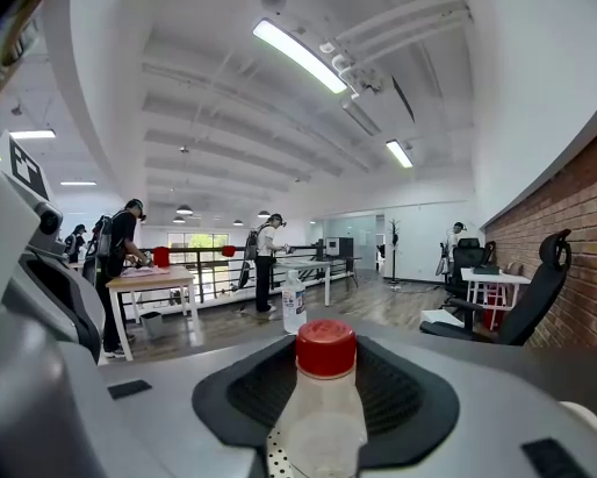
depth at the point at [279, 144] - 4.2 m
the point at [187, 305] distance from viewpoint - 2.5 m
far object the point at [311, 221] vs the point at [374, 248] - the point at [311, 221]
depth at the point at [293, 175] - 5.7 m
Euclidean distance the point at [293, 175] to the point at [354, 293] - 4.2 m
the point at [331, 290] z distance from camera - 3.9 m
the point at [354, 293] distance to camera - 3.5 m
